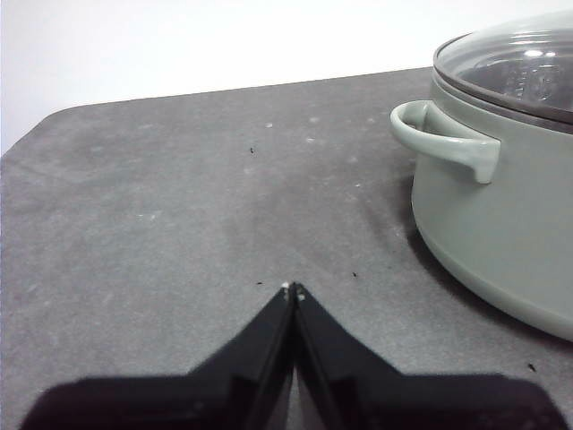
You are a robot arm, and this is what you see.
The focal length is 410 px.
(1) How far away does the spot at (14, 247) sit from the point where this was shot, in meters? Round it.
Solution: Approximately 0.37 meters
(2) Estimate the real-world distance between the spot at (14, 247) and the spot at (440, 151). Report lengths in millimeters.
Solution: Approximately 367 millimeters
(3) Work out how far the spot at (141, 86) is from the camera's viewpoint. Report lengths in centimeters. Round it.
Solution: Approximately 71 centimeters
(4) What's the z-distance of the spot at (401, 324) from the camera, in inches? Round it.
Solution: Approximately 10 inches
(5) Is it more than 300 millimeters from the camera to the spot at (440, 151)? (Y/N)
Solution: N
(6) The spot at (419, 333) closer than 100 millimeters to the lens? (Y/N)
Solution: N
